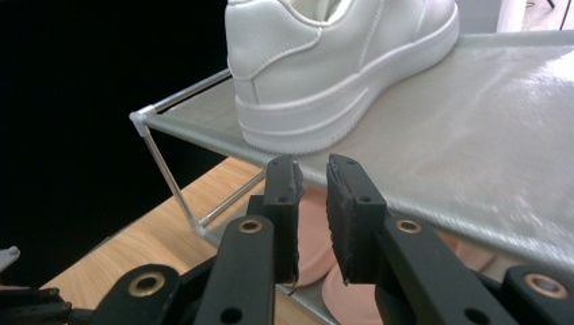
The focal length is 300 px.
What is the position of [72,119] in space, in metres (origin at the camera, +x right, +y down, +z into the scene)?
(-0.653, -0.128, 0.891)

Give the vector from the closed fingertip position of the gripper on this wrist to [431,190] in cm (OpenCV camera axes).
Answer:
(6.2, 0.7, 3.1)

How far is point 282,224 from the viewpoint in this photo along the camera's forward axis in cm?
7.9

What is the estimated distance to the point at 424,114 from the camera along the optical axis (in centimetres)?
20.8

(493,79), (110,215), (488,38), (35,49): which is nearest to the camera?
(493,79)

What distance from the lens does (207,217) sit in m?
0.438

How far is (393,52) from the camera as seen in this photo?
0.229 m

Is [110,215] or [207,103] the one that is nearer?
[207,103]

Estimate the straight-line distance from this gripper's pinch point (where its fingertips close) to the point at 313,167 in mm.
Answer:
64

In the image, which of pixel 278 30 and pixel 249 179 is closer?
pixel 278 30

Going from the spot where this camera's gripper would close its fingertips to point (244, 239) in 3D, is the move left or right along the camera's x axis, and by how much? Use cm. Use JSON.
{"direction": "left", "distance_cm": 1.8}

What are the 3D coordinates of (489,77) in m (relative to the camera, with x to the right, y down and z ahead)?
(0.160, -0.066, 0.230)

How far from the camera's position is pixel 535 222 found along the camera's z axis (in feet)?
0.382

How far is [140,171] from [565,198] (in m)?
1.164

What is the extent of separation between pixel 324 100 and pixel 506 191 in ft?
0.346

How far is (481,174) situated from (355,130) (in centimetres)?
8.6

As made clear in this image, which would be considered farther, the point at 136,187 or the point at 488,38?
the point at 136,187

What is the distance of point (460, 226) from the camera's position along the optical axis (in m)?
0.119

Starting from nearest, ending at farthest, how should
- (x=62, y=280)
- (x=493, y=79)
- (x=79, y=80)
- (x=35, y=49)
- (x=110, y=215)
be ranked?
(x=493, y=79)
(x=62, y=280)
(x=35, y=49)
(x=79, y=80)
(x=110, y=215)

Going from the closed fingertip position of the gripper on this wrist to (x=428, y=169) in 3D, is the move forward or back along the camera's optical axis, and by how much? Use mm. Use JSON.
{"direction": "forward", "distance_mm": 45}

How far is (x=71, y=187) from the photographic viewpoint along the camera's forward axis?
0.940m

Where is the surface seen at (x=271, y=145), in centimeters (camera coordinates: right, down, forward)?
(-1.0, -1.1, 19.5)

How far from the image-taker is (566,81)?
0.657ft

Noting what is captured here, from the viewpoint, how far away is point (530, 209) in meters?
0.123

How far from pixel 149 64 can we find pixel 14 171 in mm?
503

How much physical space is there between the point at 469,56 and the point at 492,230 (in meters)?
0.219

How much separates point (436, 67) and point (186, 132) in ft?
0.773
